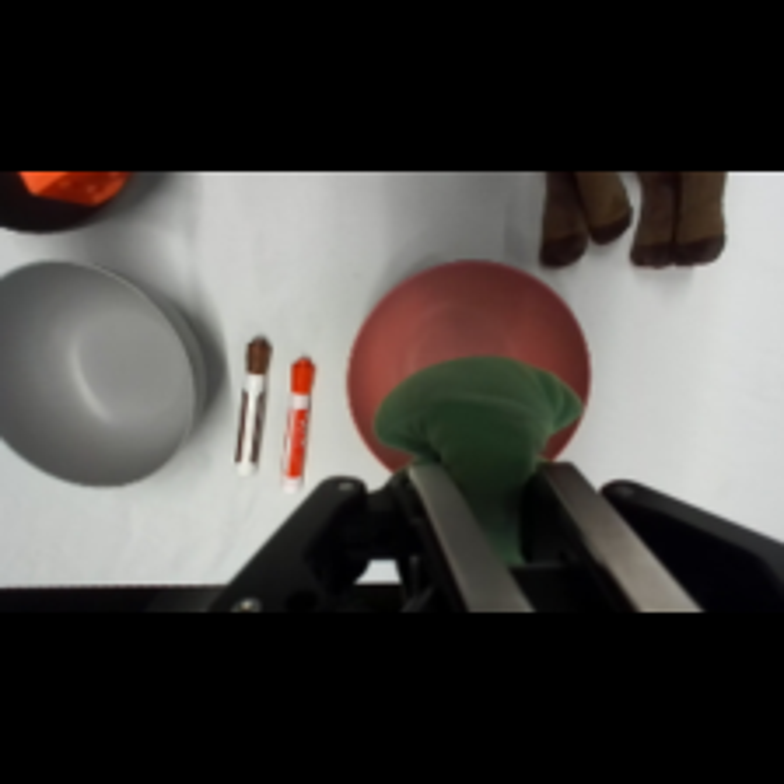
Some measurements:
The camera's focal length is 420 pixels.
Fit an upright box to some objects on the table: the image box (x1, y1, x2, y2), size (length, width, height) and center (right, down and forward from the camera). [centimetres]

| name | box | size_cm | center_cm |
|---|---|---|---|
| red marker | [284, 360, 315, 494] | [12.0, 2.0, 1.6] | [-8.2, 3.2, 37.6] |
| brown marker | [234, 340, 273, 476] | [12.2, 2.0, 1.5] | [-12.0, 1.4, 37.4] |

